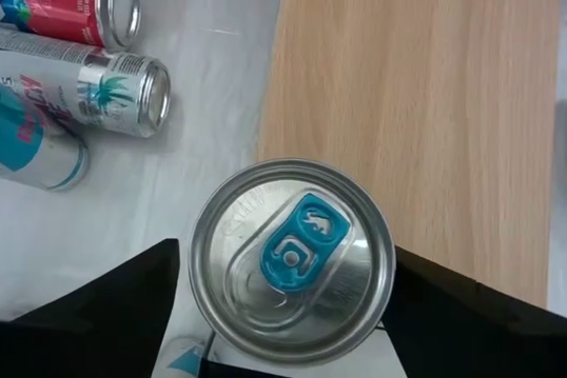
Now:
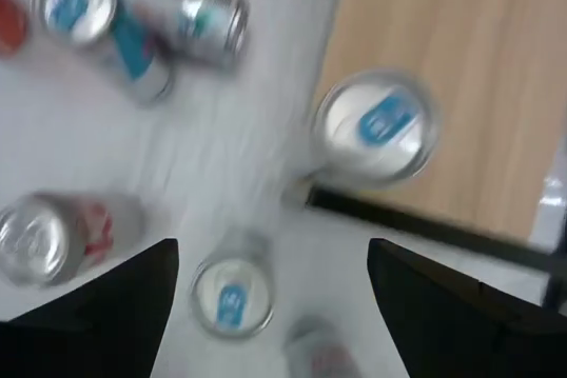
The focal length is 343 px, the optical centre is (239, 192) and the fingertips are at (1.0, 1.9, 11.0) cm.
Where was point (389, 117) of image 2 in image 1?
[308, 236]
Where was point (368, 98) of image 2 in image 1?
[276, 205]
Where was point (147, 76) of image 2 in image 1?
[34, 163]
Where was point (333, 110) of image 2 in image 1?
[222, 226]
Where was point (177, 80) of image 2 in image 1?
[95, 158]
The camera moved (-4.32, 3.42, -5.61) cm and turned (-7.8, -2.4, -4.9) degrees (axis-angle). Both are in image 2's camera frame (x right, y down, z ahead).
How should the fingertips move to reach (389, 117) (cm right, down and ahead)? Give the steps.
In image 1: (308, 236)
Lens distortion: small
Corrected for the turn = (308, 236) rotated by (7.8, 2.4, 4.9) degrees = (320, 196)
Disparity in y = 196 - 117 = 79 px
Pixels from centre = 196 - 192 = 4 px
Depth = (focal length * move down - pixels from centre * move ahead) / disparity = (343 * 3.42 - 4 * (-5.61)) / 79 = (1173.06 - (-22.44)) / 79 = 1195.5 / 79 = 15.1 cm
Right of the camera = (x - centre x) * depth / focal length = (389 - 239) * 15.1 / 343 = 6.6 cm
Down from the camera = (y - centre y) * depth / focal length = (117 - 192) * 15.1 / 343 = -3.3 cm
Offset = (right, down, depth) - fingertips = (6.6, -3.3, 15.1) - (1.0, 1.9, 11.0) = (5.6, -5.2, 4.1) cm
Between the fingers? no
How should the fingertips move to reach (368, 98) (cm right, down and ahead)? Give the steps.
In image 1: (276, 205)
Lens distortion: small
Corrected for the turn = (276, 205) rotated by (7.8, 2.4, 4.9) degrees = (292, 162)
Disparity in x = 292 - 368 = -76 px
Pixels from centre = 292 - 239 = 53 px
Depth = (focal length * move right - pixels from centre * move ahead) / disparity = (343 * (-4.32) - 53 * (-5.61)) / (-76) = (-1481.76 - (-297.33)) / (-76) = -1184.43 / (-76) = 15.6 cm
Right of the camera = (x - centre x) * depth / focal length = (368 - 239) * 15.6 / 343 = 5.9 cm
Down from the camera = (y - centre y) * depth / focal length = (98 - 192) * 15.6 / 343 = -4.3 cm
Offset = (right, down, depth) - fingertips = (5.9, -4.3, 15.6) - (1.0, 1.9, 11.0) = (4.9, -6.2, 4.6) cm
Between the fingers? no
